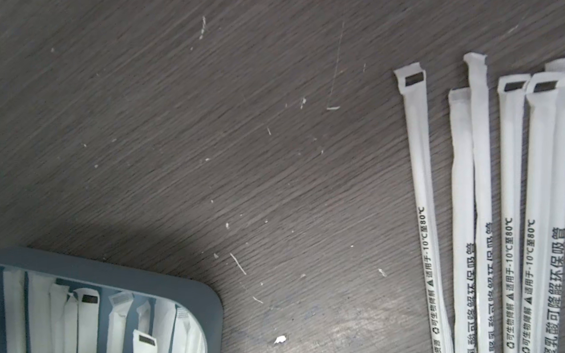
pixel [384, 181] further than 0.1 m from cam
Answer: yes
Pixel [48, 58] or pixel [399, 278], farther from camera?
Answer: pixel [48, 58]
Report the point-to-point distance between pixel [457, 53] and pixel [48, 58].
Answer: 0.252 m
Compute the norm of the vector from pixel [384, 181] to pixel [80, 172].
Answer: 0.203 m
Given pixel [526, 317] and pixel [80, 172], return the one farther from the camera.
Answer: pixel [80, 172]
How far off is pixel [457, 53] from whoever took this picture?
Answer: 0.160 m
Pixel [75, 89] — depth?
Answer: 0.216 m
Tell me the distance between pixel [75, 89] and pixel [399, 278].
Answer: 0.238 m
